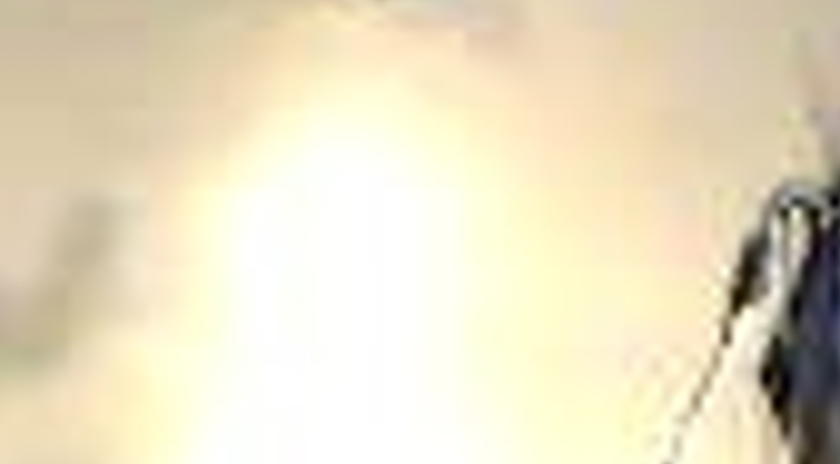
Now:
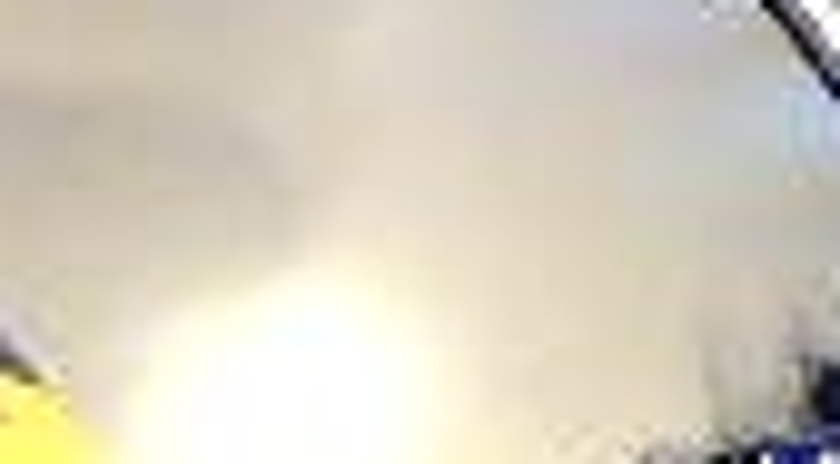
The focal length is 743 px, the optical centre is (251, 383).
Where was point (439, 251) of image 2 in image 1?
[582, 12]
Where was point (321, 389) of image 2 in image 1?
[520, 162]
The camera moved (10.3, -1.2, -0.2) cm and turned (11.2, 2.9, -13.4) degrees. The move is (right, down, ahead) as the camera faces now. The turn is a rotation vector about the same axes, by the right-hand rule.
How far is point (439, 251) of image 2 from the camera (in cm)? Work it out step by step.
Same point in image 1: (582, 12)
Lens distortion: too large to triangulate
Depth by eye ≈ 45.0 cm
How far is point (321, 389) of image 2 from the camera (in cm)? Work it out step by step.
Same point in image 1: (520, 162)
Lens distortion: too large to triangulate
Depth by eye ≈ 40.1 cm
